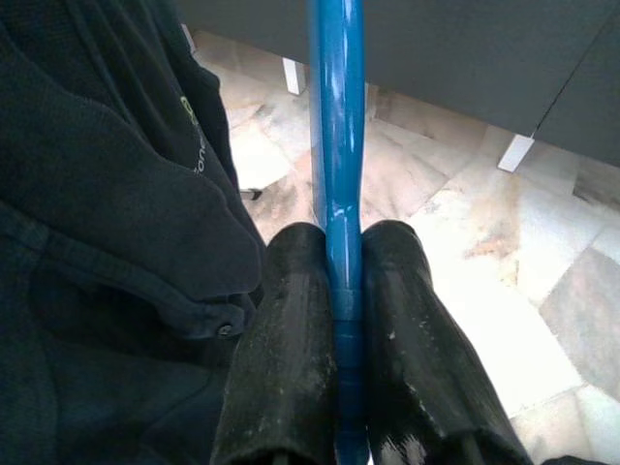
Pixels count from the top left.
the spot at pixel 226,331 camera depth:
0.235 m
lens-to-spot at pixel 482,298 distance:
0.764 m
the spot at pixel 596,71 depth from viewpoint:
0.522 m
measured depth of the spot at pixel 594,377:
0.678 m
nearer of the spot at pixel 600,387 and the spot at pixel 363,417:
the spot at pixel 363,417
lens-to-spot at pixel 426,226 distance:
0.852 m
